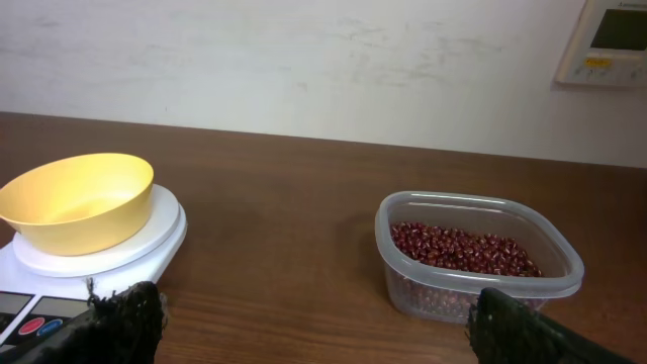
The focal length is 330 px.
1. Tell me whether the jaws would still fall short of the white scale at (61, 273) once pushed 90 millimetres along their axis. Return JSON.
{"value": true}
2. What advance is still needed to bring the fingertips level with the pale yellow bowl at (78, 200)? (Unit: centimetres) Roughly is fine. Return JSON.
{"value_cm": 22}
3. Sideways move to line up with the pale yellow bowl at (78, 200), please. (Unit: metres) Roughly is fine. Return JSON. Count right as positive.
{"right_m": -0.25}
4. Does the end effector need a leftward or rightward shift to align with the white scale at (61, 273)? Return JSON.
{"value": "left"}
